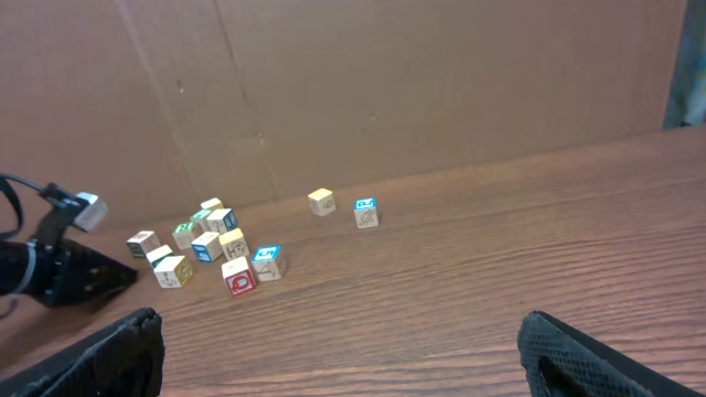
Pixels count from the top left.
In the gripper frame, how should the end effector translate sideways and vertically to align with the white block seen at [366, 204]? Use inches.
right 0.8 inches, down 5.5 inches
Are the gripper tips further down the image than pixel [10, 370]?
no
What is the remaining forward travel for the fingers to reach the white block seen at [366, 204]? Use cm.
36.3 centimeters
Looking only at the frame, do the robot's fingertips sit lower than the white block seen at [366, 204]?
yes
